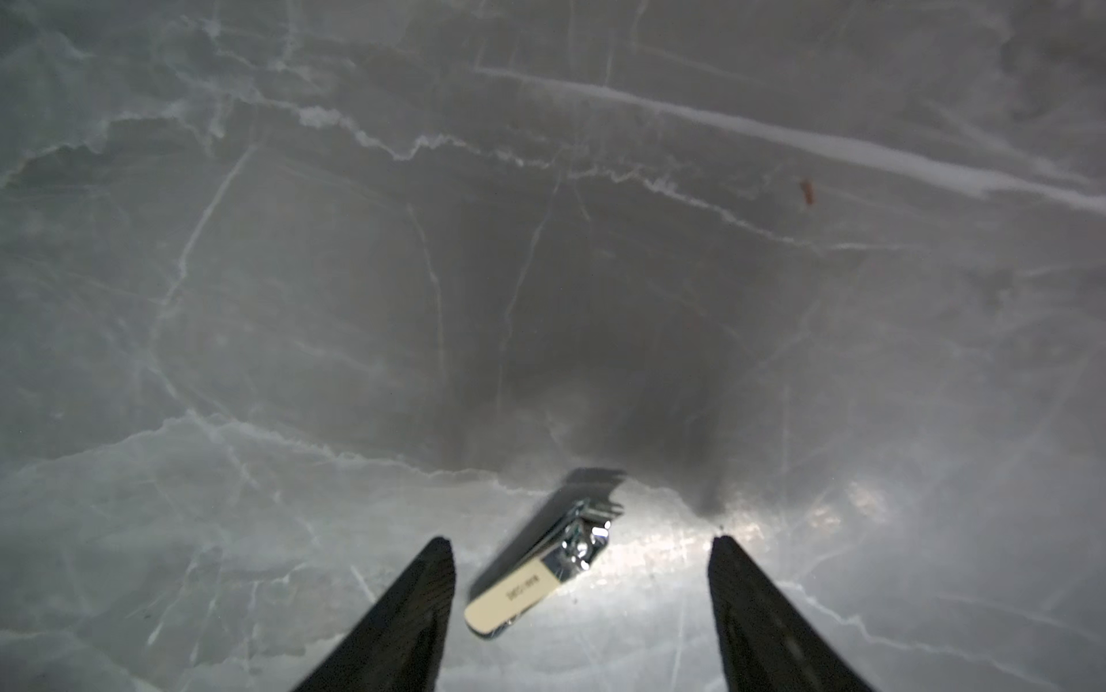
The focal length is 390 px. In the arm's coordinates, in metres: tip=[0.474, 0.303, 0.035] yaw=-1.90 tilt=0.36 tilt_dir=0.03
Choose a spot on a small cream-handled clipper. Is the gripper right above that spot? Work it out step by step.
Small cream-handled clipper: pixel (541, 575)
Going straight down, the gripper lands at: (571, 518)
Offset right in the image ~ -0.009 m
Offset up in the image ~ -0.017 m
Image right, in the arm's axes = (cos(yaw), sin(yaw)) = (cos(-1.90), sin(-1.90)) = (-0.323, -0.946)
Image up, in the arm's axes = (-sin(yaw), cos(yaw)) = (0.946, -0.323)
Move = offset right * image right + offset up * image up = -0.009 * (-0.323, -0.946) + (-0.017) * (0.946, -0.323) = (-0.013, 0.014) m
Goal = tip + move = (0.474, 0.303) + (-0.013, 0.014) = (0.461, 0.317) m
Distance to move = sqrt((-0.013)**2 + 0.014**2) = 0.019 m
Lined up (within 0.02 m)? 0.019 < 0.02, so yes
